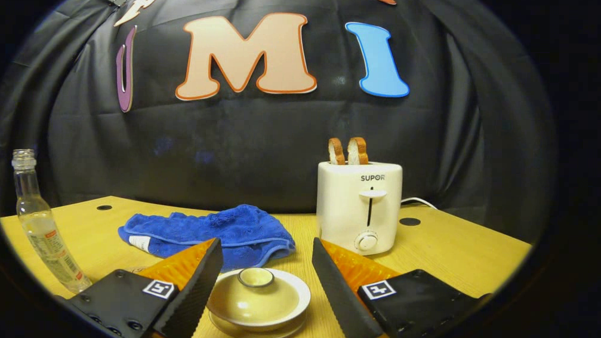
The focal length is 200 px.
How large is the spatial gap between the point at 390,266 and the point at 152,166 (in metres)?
0.66

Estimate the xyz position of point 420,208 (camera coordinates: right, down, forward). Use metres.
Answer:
(0.381, 0.142, 0.504)

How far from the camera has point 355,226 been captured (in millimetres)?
268

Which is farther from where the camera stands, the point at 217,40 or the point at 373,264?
the point at 217,40

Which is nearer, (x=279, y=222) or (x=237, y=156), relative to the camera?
(x=279, y=222)

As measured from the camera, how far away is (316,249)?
14.6 centimetres

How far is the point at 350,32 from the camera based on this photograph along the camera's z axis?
427mm

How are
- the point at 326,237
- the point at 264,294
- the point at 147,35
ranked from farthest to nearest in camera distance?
the point at 147,35
the point at 326,237
the point at 264,294

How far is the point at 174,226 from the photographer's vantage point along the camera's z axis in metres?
0.30

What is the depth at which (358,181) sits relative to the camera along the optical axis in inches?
10.26

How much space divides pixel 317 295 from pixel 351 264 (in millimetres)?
139

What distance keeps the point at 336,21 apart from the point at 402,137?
44.6 cm

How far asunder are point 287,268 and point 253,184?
293 mm

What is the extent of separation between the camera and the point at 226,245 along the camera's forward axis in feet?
0.86

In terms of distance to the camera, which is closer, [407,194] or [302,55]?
[302,55]

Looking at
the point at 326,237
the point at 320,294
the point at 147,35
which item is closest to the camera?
the point at 320,294

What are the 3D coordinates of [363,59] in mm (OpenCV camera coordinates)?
(194, -347, 441)

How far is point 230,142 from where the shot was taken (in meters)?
0.46

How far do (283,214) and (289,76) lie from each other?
42.6 cm

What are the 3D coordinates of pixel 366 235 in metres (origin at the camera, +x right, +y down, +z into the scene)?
(0.102, 0.113, 0.259)

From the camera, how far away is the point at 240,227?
31.2 cm

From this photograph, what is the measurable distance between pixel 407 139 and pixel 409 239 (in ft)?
1.01

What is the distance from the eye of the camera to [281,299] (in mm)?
123
